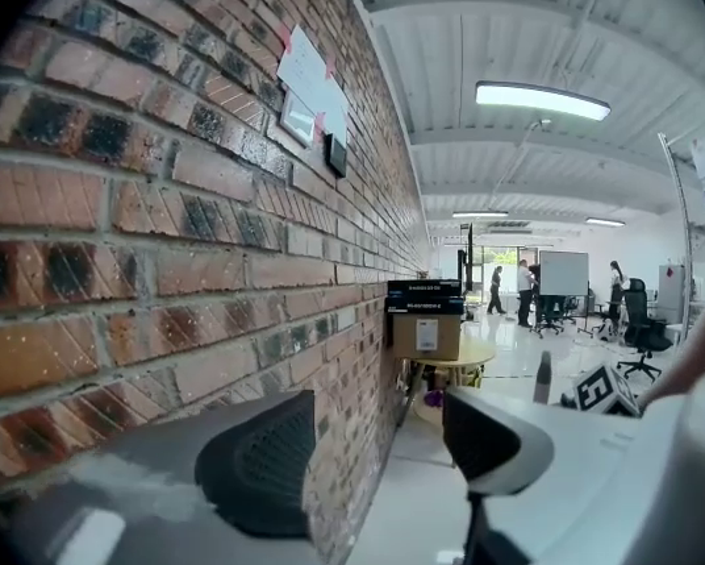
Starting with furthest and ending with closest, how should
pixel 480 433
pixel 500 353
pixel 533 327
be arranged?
pixel 533 327 > pixel 500 353 > pixel 480 433

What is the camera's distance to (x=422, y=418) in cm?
99.6

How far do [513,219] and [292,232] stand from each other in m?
4.78

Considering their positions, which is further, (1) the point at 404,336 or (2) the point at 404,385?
(2) the point at 404,385

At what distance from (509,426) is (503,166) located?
3639 millimetres

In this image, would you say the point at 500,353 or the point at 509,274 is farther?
the point at 509,274

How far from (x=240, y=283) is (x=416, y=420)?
1584mm

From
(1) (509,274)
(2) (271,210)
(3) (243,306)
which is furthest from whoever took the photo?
(1) (509,274)

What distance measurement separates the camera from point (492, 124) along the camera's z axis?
5.182 feet

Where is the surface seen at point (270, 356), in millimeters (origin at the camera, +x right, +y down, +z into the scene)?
(-131, 114, 294)

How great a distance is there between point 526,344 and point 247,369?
11.964ft

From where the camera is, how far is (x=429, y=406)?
1.08 m

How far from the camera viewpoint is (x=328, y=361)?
0.45 m

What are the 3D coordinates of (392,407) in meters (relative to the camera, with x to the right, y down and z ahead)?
(0.236, 0.778, 1.087)

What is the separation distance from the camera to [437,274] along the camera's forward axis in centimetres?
286.5

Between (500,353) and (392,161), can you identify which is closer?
(392,161)

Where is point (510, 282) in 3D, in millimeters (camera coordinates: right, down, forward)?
(3279, -28, 3393)

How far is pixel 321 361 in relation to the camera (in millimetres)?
426

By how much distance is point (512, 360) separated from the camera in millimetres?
1981

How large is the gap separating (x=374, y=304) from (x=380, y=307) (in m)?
0.10

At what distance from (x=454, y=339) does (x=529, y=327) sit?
147.60 inches

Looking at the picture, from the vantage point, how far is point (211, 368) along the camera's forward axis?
20.4cm

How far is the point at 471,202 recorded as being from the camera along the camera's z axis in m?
3.57
